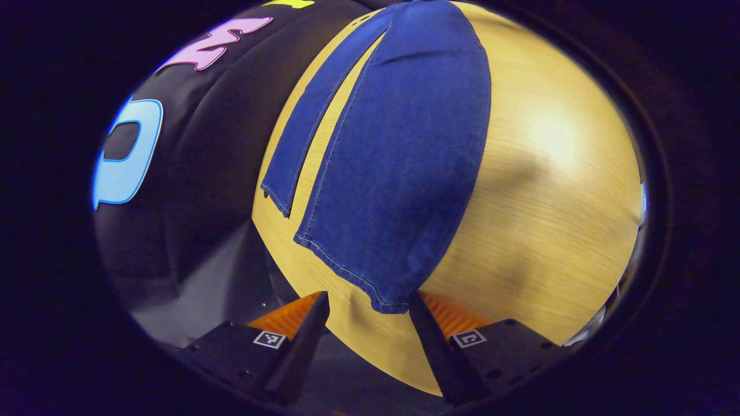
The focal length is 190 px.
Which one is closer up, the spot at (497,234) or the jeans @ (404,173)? spot at (497,234)
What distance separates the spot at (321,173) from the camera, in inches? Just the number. 9.3
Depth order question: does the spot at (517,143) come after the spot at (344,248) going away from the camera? Nope
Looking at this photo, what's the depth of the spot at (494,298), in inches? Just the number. 3.7
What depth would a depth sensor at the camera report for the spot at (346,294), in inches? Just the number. 7.7
